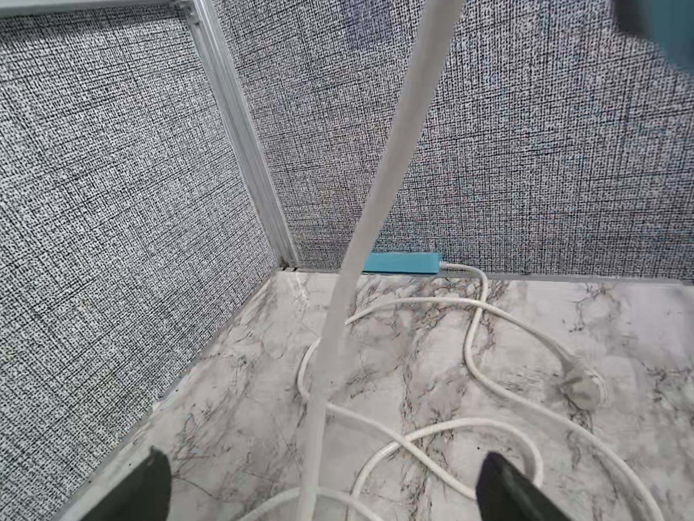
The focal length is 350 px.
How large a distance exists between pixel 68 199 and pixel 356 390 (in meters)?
0.417

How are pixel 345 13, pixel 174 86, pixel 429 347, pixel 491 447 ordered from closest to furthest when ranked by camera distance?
pixel 491 447 < pixel 429 347 < pixel 345 13 < pixel 174 86

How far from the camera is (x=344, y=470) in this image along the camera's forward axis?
1.101ft

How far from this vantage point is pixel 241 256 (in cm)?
66.0

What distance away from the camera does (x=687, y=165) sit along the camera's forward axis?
0.452 m

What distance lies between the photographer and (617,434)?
0.321 m

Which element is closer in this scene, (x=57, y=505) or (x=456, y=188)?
(x=57, y=505)

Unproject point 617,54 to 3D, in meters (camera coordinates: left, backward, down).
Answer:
(-0.298, -0.424, -0.214)

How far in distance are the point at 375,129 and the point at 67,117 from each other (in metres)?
0.420

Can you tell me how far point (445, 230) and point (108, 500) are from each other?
0.584 m

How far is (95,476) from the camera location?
390 mm

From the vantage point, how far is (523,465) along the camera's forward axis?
0.311 meters

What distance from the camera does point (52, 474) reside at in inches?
14.79

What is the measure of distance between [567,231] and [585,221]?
2.3 cm

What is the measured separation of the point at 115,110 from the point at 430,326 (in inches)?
20.00

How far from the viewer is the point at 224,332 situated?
1.827 feet

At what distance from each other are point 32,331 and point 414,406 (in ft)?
1.457

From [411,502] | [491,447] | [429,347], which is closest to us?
[411,502]

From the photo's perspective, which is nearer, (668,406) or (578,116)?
(668,406)

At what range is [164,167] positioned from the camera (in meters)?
0.520

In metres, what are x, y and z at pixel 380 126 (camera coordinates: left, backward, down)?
(-0.050, -0.555, -0.194)

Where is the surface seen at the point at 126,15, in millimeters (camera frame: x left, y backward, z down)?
(307, -465, -317)

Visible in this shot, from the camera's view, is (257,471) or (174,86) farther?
(174,86)
